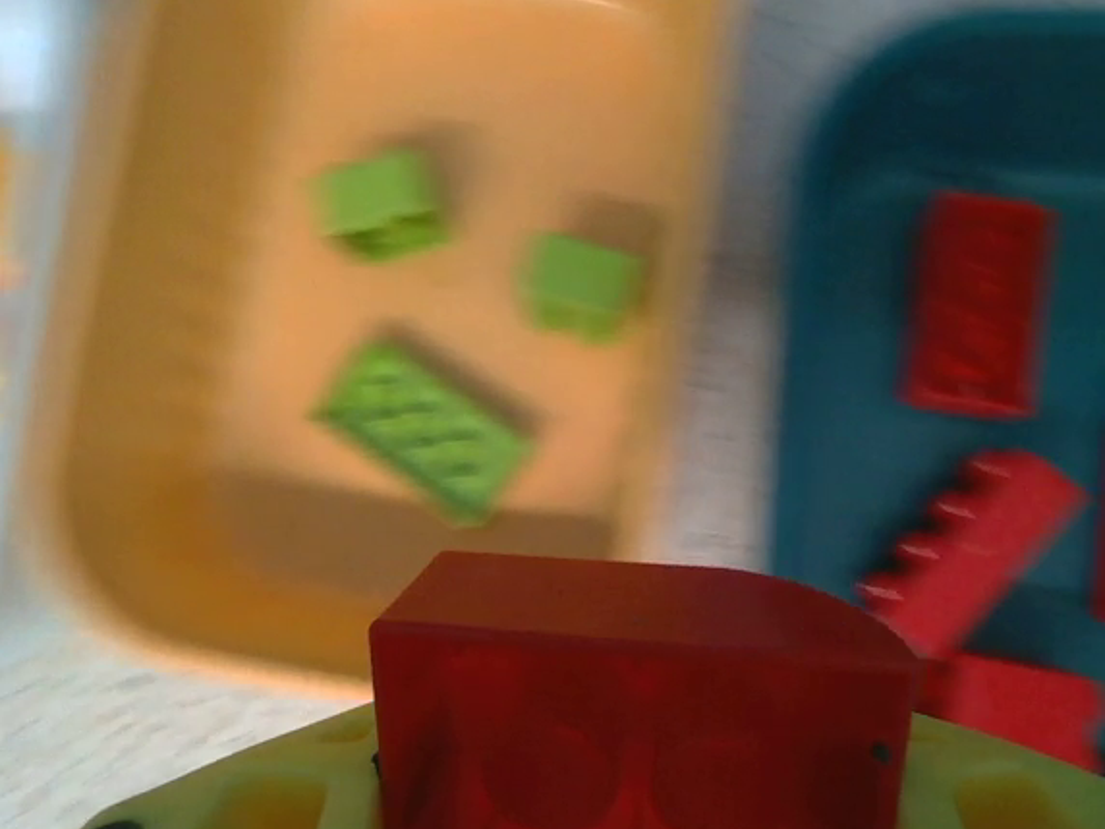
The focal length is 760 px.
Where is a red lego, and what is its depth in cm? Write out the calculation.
Pixel: (615, 741)
Edges: (379, 734), (906, 734)
Span in pixels = 906 − 379 = 527 px
Real span ≈ 4.2 cm
Depth = focal length × real span ÷ span in pixels = 760 × 4.2 ÷ 527 = 6.1 cm
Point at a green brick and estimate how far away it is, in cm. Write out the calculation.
Pixel: (418, 424)
Edges: (340, 374), (502, 488)
Span in pixels = √((502 − 340)² + (488 − 374)²) = 198 px
Real span ≈ 6.6 cm
Depth = focal length × real span ÷ span in pixels = 760 × 6.6 ÷ 198 = 25.3 cm
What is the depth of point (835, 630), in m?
0.064
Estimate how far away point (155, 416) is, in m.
0.227
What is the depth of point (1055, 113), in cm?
22.2
